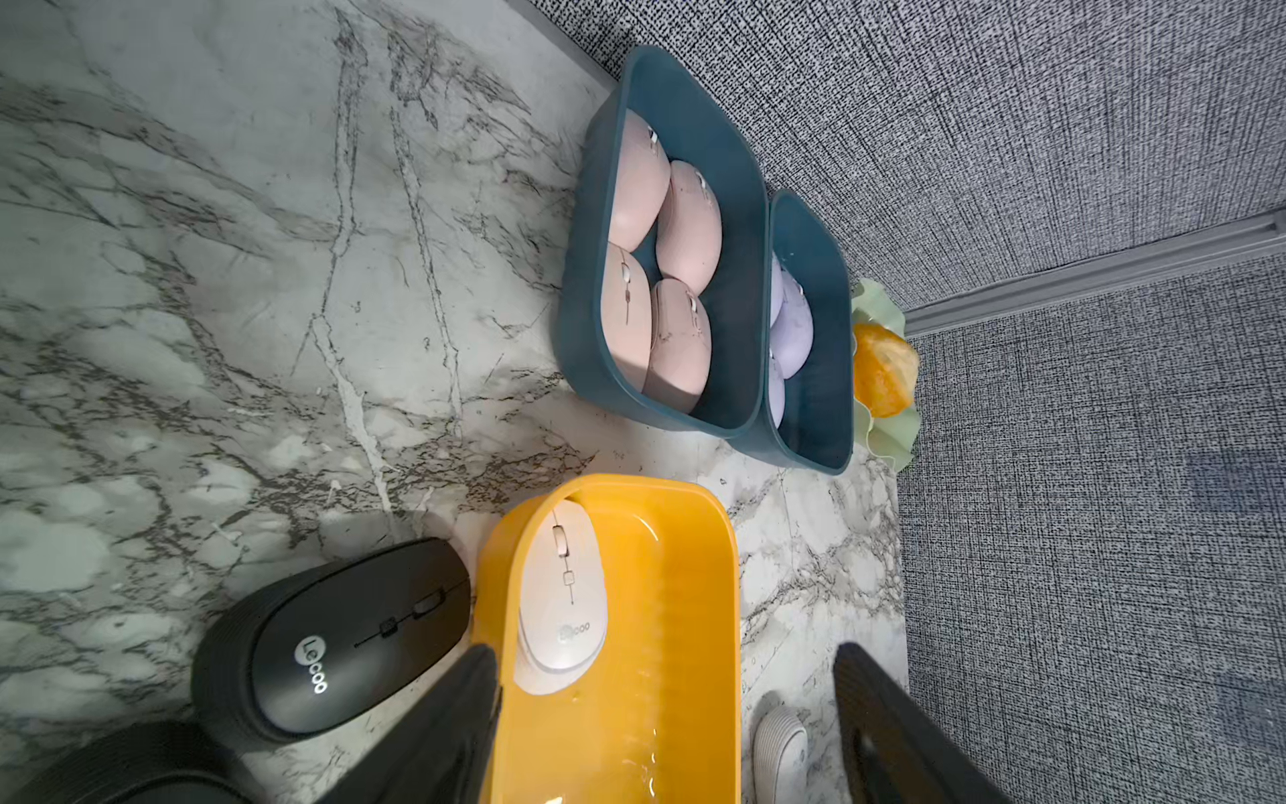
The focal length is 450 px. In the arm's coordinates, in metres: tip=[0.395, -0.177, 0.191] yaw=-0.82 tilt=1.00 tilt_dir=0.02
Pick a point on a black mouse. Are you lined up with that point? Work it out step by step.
Black mouse: pixel (337, 634)
Where the gripper would land if it went straight down: (410, 585)
Error right in the image ≈ -0.026 m
Error up in the image ≈ -0.014 m
Image right, in the arm's axes = (cos(yaw), sin(yaw)) = (cos(-0.82), sin(-0.82)) = (0.682, -0.731)
Image up, in the arm's axes = (-sin(yaw), cos(yaw)) = (0.731, 0.682)
Move = error right * image right + error up * image up = -0.026 * (0.682, -0.731) + (-0.014) * (0.731, 0.682) = (-0.028, 0.009) m
Target = tip + move = (0.395, -0.177) + (-0.028, 0.009) = (0.367, -0.168) m
Distance to move = sqrt((-0.028)^2 + 0.009^2) = 0.029 m
Lined up (within 0.02 m)? 0.029 >= 0.02, so no
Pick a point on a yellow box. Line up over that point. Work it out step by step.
Yellow box: pixel (636, 735)
Where the gripper would land if it went straight down: (410, 585)
Error right in the image ≈ 0.157 m
Error up in the image ≈ -0.106 m
Image right, in the arm's axes = (cos(yaw), sin(yaw)) = (cos(-0.82), sin(-0.82)) = (0.682, -0.731)
Image up, in the arm's axes = (-sin(yaw), cos(yaw)) = (0.731, 0.682)
Move = error right * image right + error up * image up = 0.157 * (0.682, -0.731) + (-0.106) * (0.731, 0.682) = (0.030, -0.187) m
Target = tip + move = (0.395, -0.177) + (0.030, -0.187) = (0.425, -0.364) m
Distance to move = sqrt(0.030^2 + (-0.187)^2) = 0.189 m
Already lined up (within 0.02 m)? 0.189 >= 0.02, so no
